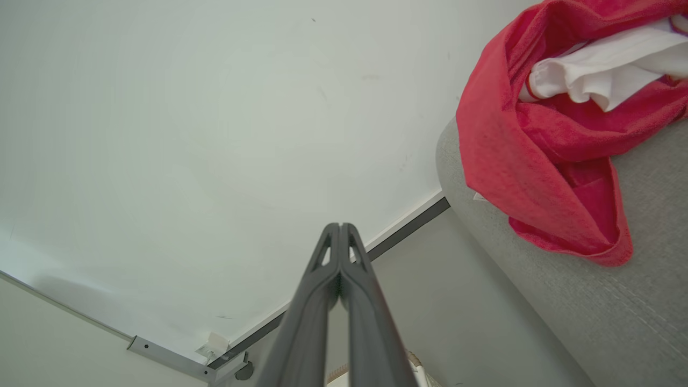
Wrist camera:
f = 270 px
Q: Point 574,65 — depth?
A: 169mm
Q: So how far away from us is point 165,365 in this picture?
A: 766mm
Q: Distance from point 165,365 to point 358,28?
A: 1054mm
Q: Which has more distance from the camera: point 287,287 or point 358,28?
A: Point 287,287
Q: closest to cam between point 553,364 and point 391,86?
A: Point 553,364
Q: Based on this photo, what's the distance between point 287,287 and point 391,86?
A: 661mm
